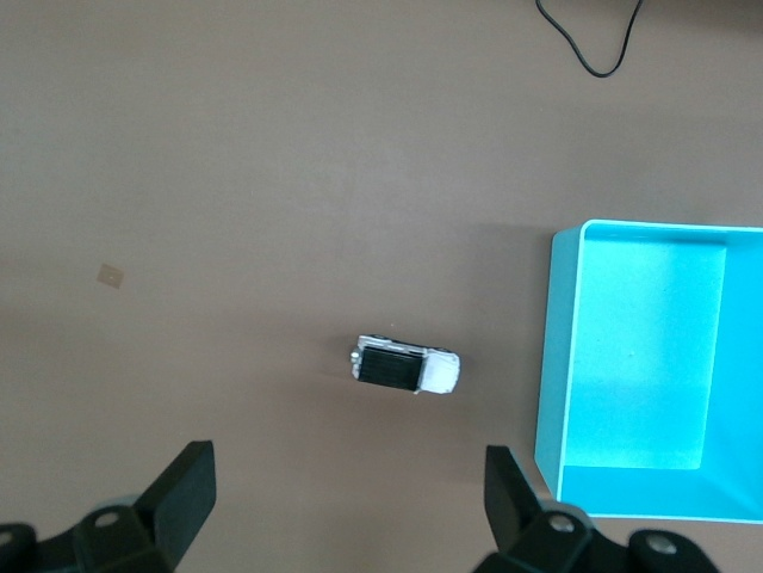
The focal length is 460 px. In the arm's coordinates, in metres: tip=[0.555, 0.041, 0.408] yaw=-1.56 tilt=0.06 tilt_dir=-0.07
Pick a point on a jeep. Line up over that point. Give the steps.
Jeep: pixel (405, 367)
Where the gripper would land: (371, 316)
Gap right in the image ≈ 0.038 m
Gap up in the image ≈ -0.050 m
Image right, in the arm's axes = (cos(yaw), sin(yaw)) = (cos(-1.56), sin(-1.56)) = (0.011, -1.000)
Image up, in the arm's axes = (-sin(yaw), cos(yaw)) = (1.000, 0.011)
Move = gap right × image right + gap up × image up = 0.038 × (0.011, -1.000) + (-0.050) × (1.000, 0.011) = (-0.050, -0.039) m
New position = tip + move = (0.555, 0.041) + (-0.050, -0.039) = (0.505, 0.002) m
Length of the move = √((-0.050)² + (-0.039)²) = 0.063 m
Lined up before moving (within 0.02 m)? 0.063 ≥ 0.02, so no
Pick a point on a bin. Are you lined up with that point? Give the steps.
Bin: pixel (566, 357)
Where the gripper would land: (371, 316)
Gap right in the image ≈ 0.210 m
Gap up in the image ≈ -0.037 m
Image right, in the arm's axes = (cos(yaw), sin(yaw)) = (cos(-1.56), sin(-1.56)) = (0.011, -1.000)
Image up, in the arm's axes = (-sin(yaw), cos(yaw)) = (1.000, 0.011)
Move = gap right × image right + gap up × image up = 0.210 × (0.011, -1.000) + (-0.037) × (1.000, 0.011) = (-0.035, -0.210) m
New position = tip + move = (0.555, 0.041) + (-0.035, -0.210) = (0.520, -0.169) m
Length of the move = √((-0.035)² + (-0.210)²) = 0.213 m
Lined up (within 0.02 m)? 0.213 ≥ 0.02, so no
